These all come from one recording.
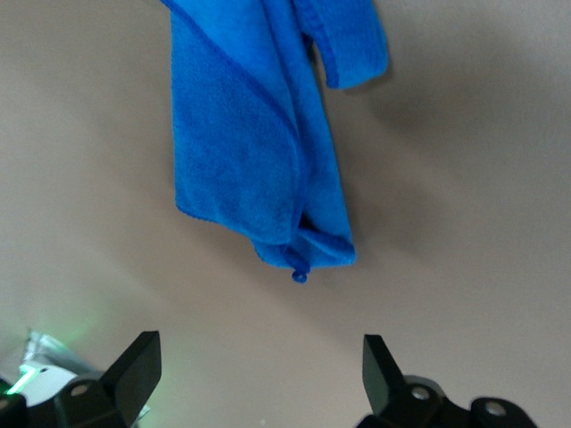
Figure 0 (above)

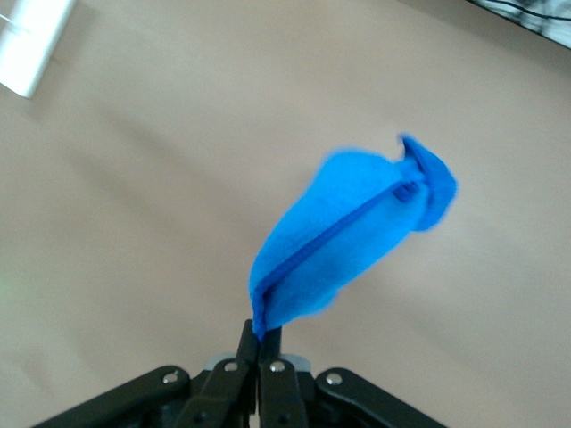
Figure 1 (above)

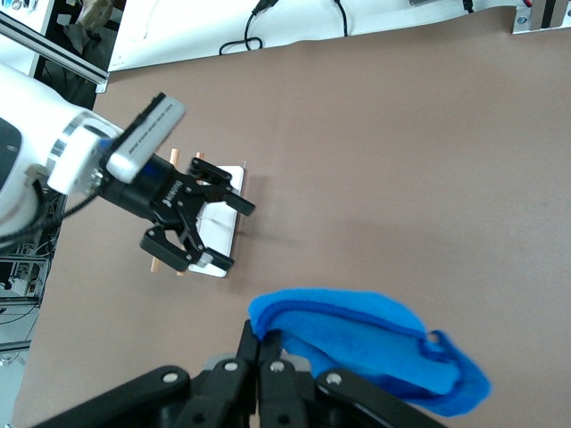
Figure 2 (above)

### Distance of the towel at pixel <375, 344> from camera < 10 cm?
No

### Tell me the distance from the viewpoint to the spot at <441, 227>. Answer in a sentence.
The spot at <441, 227> sits about 53.6 cm away.

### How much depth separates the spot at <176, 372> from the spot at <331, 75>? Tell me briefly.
Something like 57.8 cm.

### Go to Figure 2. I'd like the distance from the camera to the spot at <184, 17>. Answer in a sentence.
The spot at <184, 17> sits about 98.4 cm away.

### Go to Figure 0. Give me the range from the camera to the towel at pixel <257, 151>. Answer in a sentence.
I'd say 19.5 cm.

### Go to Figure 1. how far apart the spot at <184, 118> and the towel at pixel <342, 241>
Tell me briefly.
Looks like 54.6 cm.

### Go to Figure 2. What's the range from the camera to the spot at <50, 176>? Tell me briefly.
Somewhere near 37.8 cm.

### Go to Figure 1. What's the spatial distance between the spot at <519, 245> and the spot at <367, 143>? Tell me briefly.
25.8 cm

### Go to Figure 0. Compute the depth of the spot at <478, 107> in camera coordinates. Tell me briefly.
Roughly 16.2 cm from the viewpoint.

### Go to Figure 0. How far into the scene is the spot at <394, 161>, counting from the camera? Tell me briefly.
Maybe 18.9 cm.

